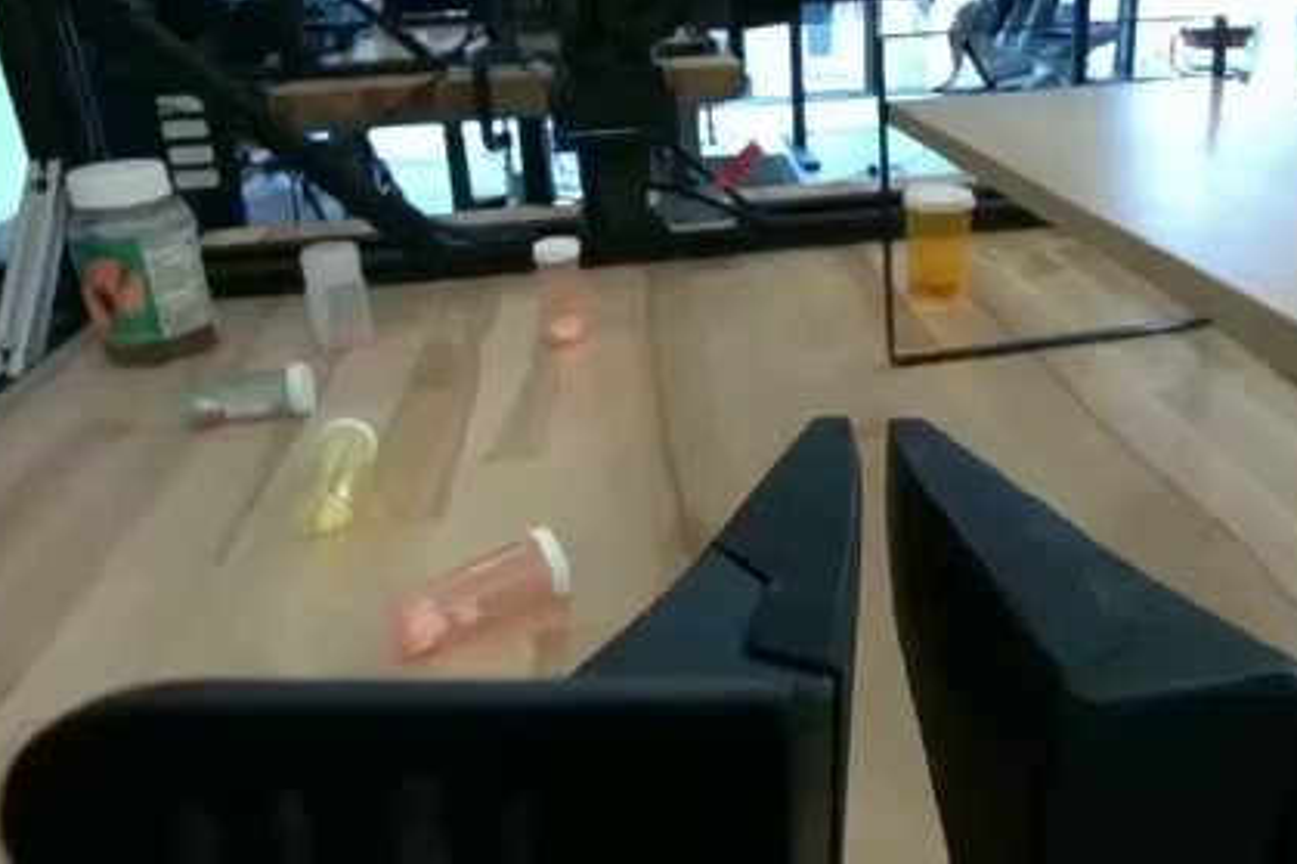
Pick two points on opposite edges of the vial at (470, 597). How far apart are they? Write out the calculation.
Actual span ≈ 6.4 cm
Opposite edges: (393, 631), (566, 555)
Span in the image = √((566 - 393)² + (631 - 555)²) = 189 px
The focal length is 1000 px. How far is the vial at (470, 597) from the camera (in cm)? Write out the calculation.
Distance = focal length × actual span / span in the image = 1000 × 6.4 / 189 = 33.9 cm
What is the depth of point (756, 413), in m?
0.513
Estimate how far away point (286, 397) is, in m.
0.521
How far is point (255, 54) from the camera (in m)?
1.760
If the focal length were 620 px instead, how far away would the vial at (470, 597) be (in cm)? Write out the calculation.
Distance = focal length × actual span / span in the image = 620 × 6.4 / 189 = 21.0 cm
